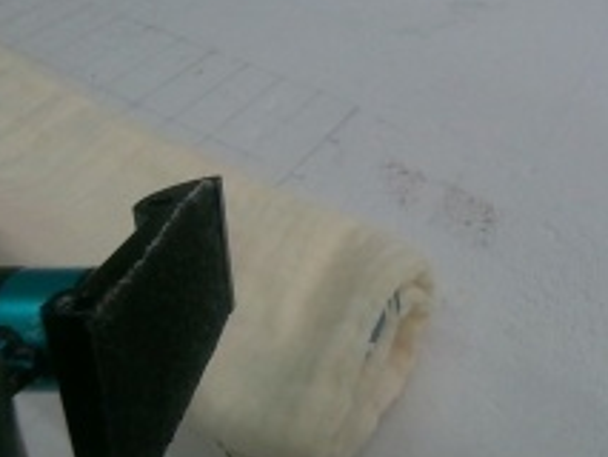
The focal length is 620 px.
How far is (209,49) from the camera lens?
0.946 feet

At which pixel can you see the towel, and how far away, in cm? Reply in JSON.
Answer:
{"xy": [78, 201], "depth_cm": 19.3}

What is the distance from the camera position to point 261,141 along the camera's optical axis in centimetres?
24.2

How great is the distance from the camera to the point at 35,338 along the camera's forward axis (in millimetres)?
76

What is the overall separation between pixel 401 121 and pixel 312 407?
14.1 cm

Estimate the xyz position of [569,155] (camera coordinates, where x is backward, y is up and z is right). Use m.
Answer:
(-0.228, 0.028, 0.103)

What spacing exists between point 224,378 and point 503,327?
0.271ft

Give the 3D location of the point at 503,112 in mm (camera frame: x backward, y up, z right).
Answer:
(-248, 48, 84)

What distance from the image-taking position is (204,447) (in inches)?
6.44

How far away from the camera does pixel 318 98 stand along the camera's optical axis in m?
0.259

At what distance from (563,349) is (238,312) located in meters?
0.093

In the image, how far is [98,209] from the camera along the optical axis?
0.191 m

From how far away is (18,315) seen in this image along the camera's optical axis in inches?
3.06

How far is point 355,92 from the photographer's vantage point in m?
0.261

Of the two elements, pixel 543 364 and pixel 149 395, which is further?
pixel 543 364

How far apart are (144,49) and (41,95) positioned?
0.066m

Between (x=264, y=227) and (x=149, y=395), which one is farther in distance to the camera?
(x=264, y=227)

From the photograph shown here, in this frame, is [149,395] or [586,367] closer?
[149,395]
